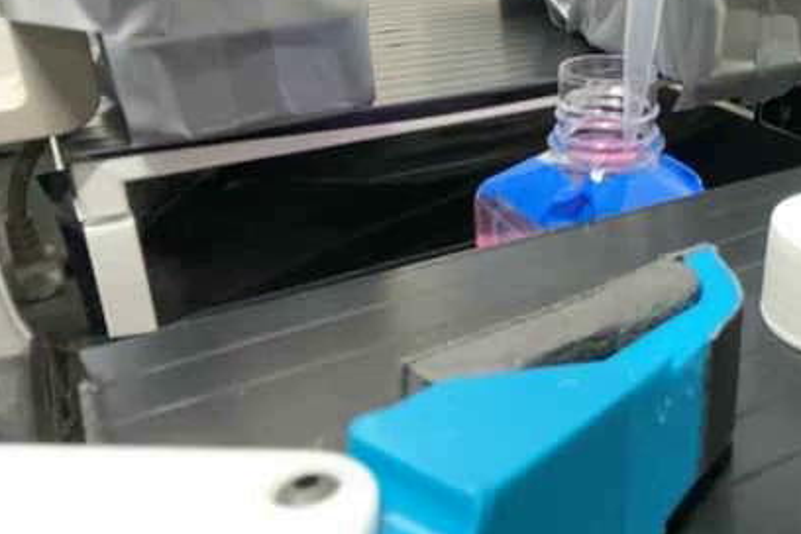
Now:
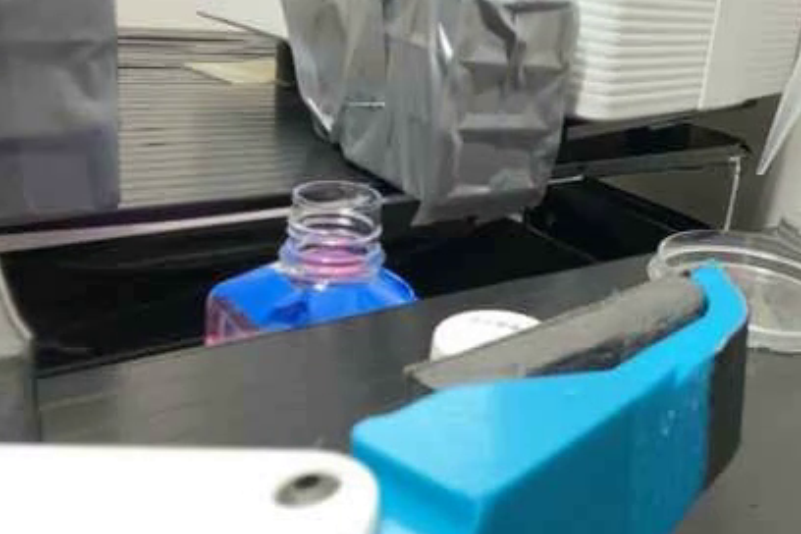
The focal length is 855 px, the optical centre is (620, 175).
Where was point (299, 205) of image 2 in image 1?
[567, 83]
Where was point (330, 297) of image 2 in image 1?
[611, 188]
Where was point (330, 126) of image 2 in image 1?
[567, 12]
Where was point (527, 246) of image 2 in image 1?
[764, 142]
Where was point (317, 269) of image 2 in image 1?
[591, 158]
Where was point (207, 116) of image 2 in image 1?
[438, 17]
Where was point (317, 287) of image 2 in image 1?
[594, 178]
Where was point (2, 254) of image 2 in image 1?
[267, 159]
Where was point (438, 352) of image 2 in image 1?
[786, 244]
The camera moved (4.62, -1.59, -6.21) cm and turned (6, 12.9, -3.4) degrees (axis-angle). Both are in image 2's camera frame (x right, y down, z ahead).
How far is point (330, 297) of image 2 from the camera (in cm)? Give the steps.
In image 1: (611, 188)
Lens distortion: small
Corrected for the turn = (611, 188) rotated by (-6, -12.9, 3.4) degrees = (410, 274)
Shift in x = 410 - 330 = 80 px
Pixels from centre = 410 - 620 = -210 px
Depth = (focal length * move right - pixels from centre * move ahead) / shift = (855 * 4.62 - (-210) * (-6.21)) / 80 = (3950.1 - 1304.1) / 80 = 2646 / 80 = 33.1 cm
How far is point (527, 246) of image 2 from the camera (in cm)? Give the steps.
In image 1: (764, 142)
Lens distortion: small
Corrected for the turn = (764, 142) rotated by (-6, -12.9, 3.4) degrees = (569, 235)
Shift in x = 569 - 527 = 42 px
Pixels from centre = 569 - 620 = -51 px
Depth = (focal length * move right - pixels from centre * move ahead) / shift = (855 * 4.62 - (-51) * (-6.21)) / 42 = (3950.1 - 316.71) / 42 = 3633.39 / 42 = 86.5 cm
